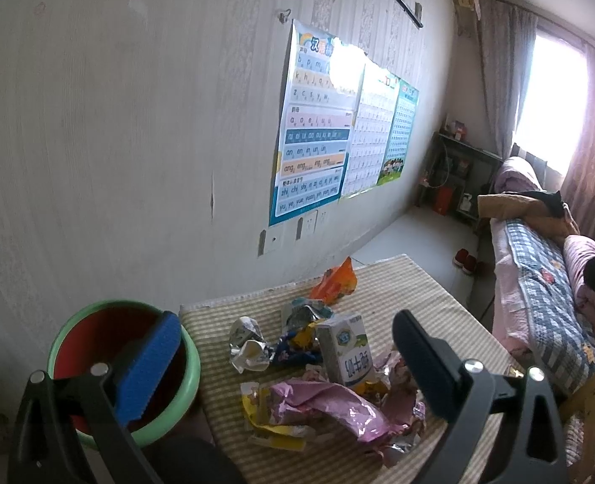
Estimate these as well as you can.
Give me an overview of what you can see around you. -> I'm in a room with a pile of crumpled, shiny wrappers and a small carton in front of me, and a green-rimmed bucket with a red inside off to the left. Charts with Chinese characters hang on the pale wall. Further back there is a bed with a blue patterned cover, near a bright window with curtains.
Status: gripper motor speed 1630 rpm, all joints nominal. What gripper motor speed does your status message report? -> My gripper motor speed is reported as 1630 rpm.
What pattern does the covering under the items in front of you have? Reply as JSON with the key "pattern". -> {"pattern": "checked"}
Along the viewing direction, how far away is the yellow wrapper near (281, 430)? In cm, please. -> The yellow wrapper near (281, 430) sits about 22.1 cm away.
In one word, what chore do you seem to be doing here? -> Cleaning
